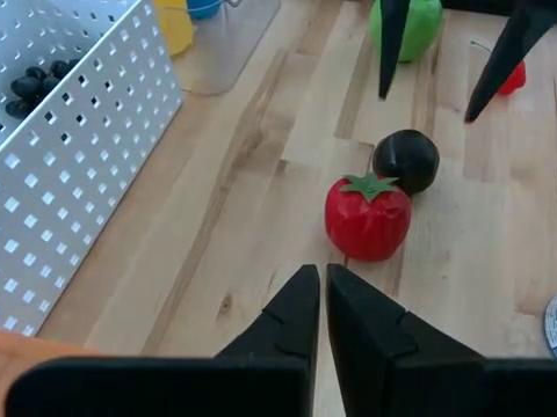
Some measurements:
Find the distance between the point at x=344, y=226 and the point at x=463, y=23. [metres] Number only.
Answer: 0.389
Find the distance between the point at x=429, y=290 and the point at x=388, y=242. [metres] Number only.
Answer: 0.058
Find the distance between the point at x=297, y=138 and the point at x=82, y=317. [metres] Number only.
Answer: 0.252
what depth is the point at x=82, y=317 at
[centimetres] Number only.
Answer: 29.3
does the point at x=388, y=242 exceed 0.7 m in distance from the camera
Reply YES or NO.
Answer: NO
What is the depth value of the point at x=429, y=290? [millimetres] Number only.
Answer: 292
